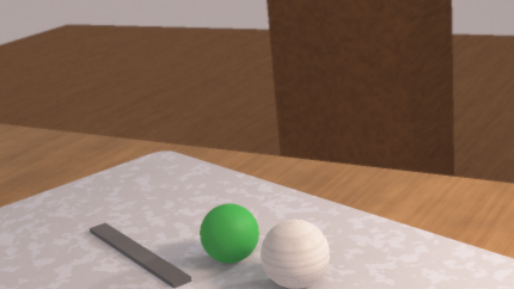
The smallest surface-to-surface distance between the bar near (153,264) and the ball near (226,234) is 2.0 cm.
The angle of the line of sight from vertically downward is 71°.
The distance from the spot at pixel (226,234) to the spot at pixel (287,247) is 5.6 cm.
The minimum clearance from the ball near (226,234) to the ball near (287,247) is 1.8 cm.
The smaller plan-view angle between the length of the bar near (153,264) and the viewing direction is 35°.
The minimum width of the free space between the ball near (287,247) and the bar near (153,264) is 5.1 cm.
